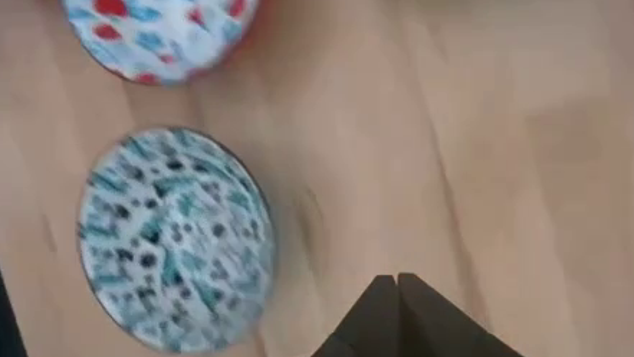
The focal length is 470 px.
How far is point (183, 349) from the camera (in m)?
0.25
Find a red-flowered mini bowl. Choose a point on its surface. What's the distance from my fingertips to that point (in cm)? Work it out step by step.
Where the fingertips would meet: at (398, 294), depth ≈ 10.9 cm
Red-flowered mini bowl: at (160, 7), depth ≈ 27.6 cm
Forward = object depth - fingertip depth = 27.6 - 10.9 = 16.7 cm
Right of the fingertips ≈ -12.5 cm
Down from the fingertips ≈ -14.2 cm
Total distance = sqrt(forward^2 + right^2 + down^2) = sqrt(16.7^2 + (-12.5)^2 + (-14.2)^2) = 25.2 cm
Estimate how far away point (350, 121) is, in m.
0.27
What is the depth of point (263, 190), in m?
0.29
